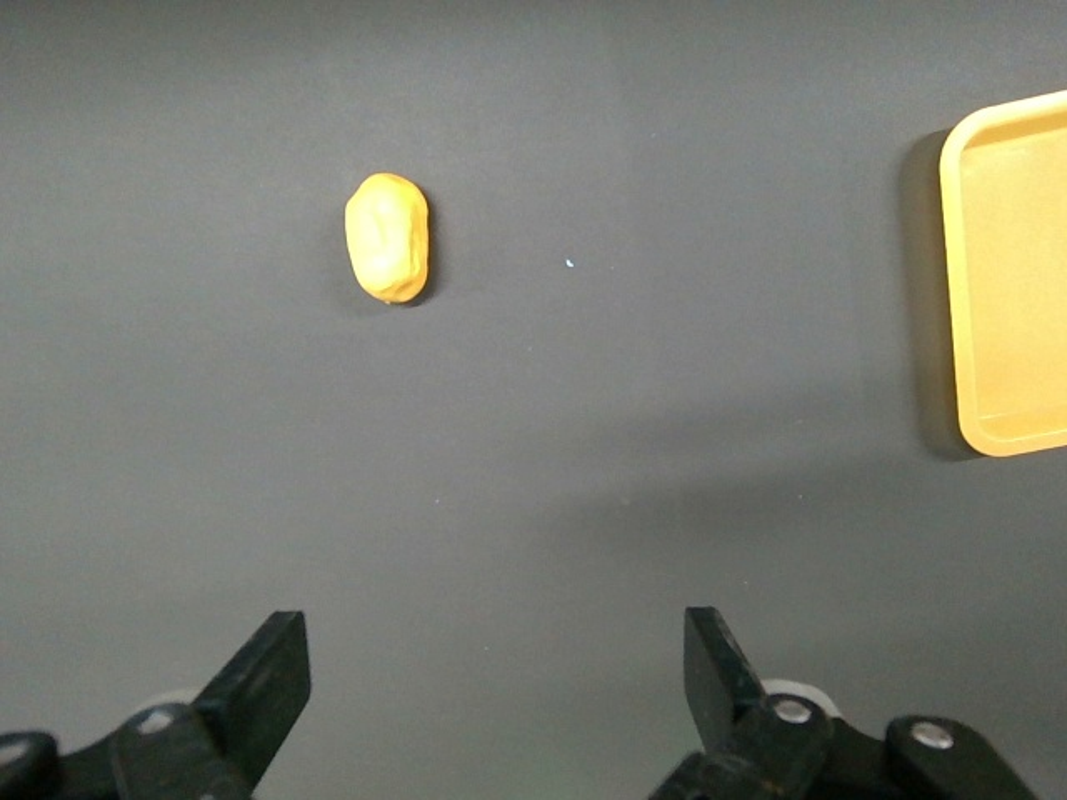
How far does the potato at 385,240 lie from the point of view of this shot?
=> Around 46.2 centimeters
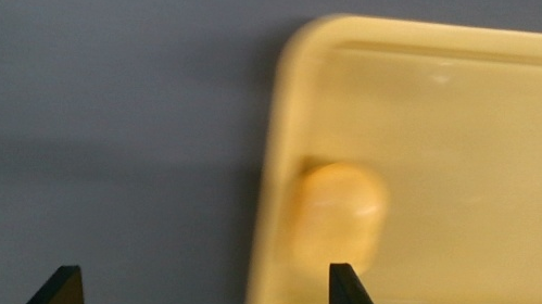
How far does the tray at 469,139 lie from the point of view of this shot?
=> Around 31.2 centimeters
